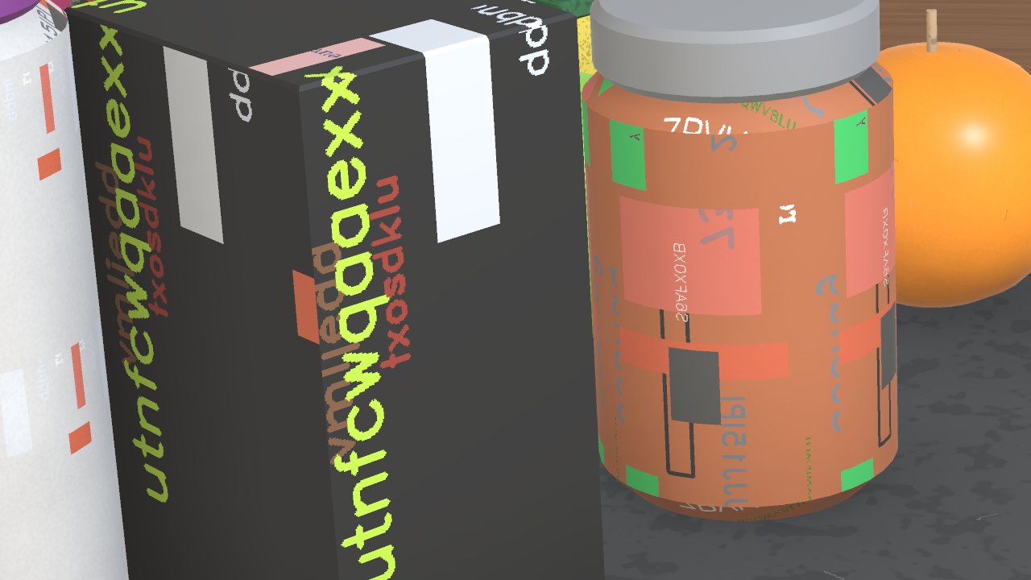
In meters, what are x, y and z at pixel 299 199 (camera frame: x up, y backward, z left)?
(0.016, -0.556, 0.038)

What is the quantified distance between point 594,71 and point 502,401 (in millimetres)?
348

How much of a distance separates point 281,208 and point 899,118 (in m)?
0.229

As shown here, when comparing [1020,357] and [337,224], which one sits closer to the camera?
[337,224]

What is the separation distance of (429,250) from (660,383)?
98 mm

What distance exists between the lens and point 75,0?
2.438ft

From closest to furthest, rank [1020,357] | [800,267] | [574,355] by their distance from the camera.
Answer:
[574,355] → [800,267] → [1020,357]

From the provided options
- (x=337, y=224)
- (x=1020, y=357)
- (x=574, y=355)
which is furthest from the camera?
(x=1020, y=357)

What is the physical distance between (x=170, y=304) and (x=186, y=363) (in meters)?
0.012

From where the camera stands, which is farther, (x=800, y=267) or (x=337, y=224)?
(x=800, y=267)

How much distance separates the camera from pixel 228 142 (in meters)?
0.570

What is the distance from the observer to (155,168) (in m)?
0.593

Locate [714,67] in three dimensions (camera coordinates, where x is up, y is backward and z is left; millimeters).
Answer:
(44, -629, -40)

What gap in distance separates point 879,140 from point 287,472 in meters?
0.148

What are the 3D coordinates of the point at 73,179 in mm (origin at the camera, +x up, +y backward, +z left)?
(21, -591, 83)

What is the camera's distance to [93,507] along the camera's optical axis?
60.9 cm

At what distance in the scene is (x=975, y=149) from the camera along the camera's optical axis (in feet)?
2.435

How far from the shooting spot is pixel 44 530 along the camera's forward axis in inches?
23.57

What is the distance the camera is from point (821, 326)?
64.9 cm

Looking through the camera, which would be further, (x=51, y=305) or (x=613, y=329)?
(x=613, y=329)

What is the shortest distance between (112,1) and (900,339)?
23.8 centimetres

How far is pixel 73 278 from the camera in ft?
1.948

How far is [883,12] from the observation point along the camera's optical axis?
103.9 centimetres
